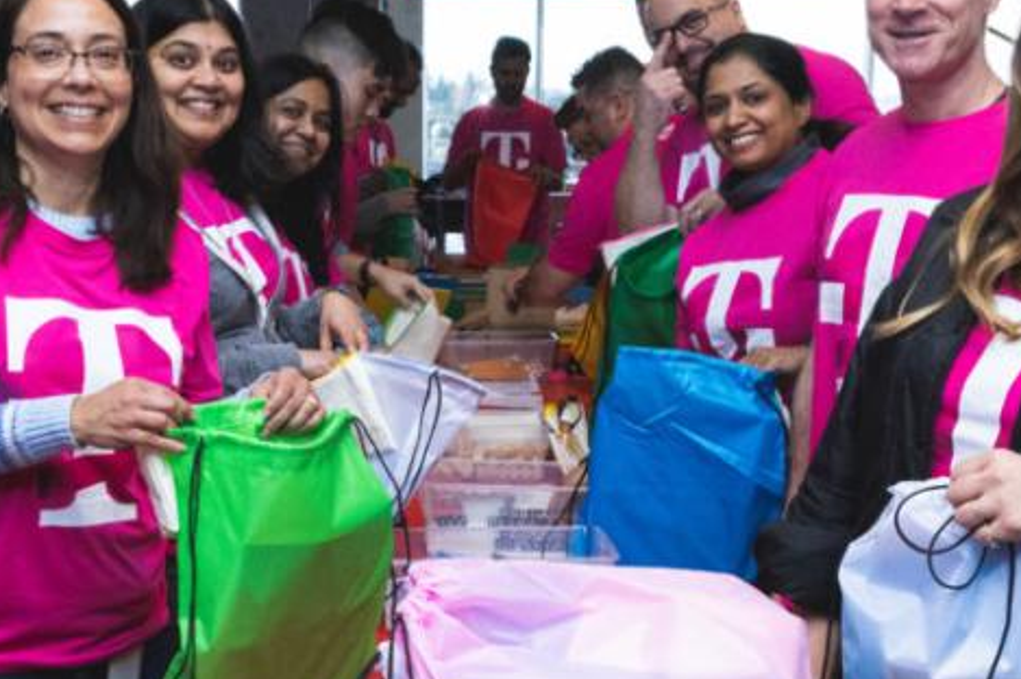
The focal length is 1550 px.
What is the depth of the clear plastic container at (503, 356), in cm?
342.4
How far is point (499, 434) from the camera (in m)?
2.39
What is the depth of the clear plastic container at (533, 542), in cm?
202.1
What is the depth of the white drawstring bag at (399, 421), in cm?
176.6
